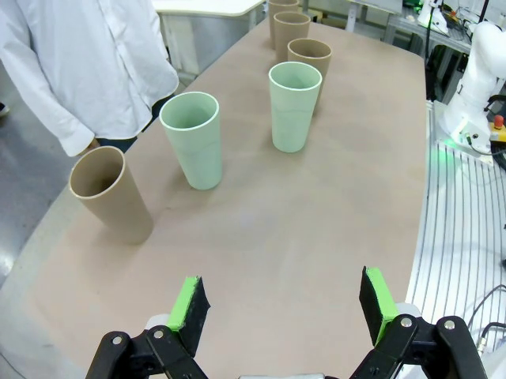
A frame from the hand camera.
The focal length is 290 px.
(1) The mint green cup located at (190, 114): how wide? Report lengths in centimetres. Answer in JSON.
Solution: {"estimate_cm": 7.6}
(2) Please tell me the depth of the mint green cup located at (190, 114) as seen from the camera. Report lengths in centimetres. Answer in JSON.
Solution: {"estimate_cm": 44.6}
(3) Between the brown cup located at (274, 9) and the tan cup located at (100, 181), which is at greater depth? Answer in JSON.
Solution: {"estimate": "brown cup"}
